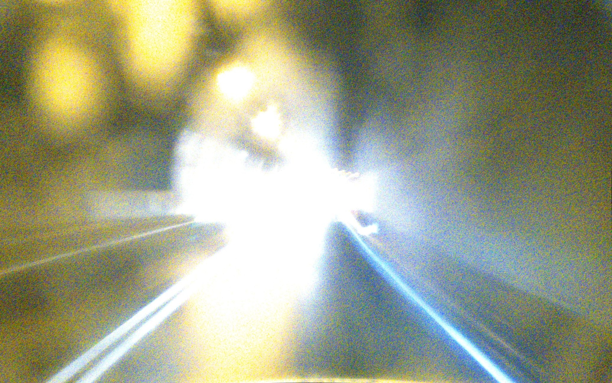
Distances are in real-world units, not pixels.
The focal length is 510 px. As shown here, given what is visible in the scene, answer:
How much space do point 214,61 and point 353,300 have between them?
32.0 feet

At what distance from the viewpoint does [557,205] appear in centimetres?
684

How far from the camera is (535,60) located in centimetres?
727

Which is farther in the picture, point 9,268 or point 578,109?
point 9,268

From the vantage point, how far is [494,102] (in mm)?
9089

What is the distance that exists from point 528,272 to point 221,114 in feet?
66.5

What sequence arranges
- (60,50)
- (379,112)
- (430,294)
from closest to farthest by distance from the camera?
(430,294) < (60,50) < (379,112)

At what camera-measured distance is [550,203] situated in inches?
278

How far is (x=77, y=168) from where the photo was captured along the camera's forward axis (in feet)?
68.8

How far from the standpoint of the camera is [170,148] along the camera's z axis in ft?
87.1

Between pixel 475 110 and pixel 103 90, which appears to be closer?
pixel 475 110

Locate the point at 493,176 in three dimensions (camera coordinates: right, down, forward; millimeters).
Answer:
(3278, -204, 9228)

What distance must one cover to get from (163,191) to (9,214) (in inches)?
368

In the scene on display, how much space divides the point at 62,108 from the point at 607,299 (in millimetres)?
18694

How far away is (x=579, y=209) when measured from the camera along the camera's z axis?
6.37 metres

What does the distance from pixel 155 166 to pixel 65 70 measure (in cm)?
1105

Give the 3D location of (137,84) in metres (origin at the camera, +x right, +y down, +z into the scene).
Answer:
(-5.91, -3.38, 17.56)

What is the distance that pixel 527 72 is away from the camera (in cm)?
756

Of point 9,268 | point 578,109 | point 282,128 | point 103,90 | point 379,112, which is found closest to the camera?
point 578,109

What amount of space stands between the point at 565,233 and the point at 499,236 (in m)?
2.03

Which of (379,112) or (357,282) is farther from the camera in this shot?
(379,112)

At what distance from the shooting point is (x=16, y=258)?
1007cm

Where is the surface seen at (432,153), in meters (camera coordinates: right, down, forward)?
(3.22, -0.88, 13.65)
